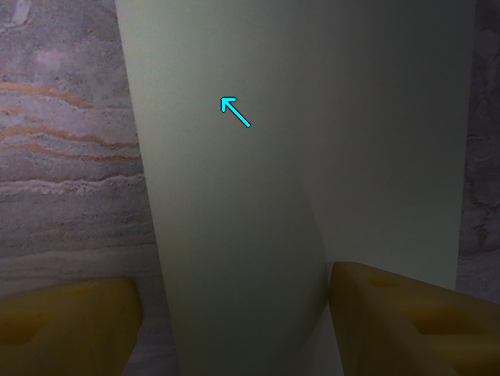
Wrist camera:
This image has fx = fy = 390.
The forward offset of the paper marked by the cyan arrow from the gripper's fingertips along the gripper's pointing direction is 0.8 cm.
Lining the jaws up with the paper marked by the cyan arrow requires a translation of 0.0 cm left and 4.4 cm up.
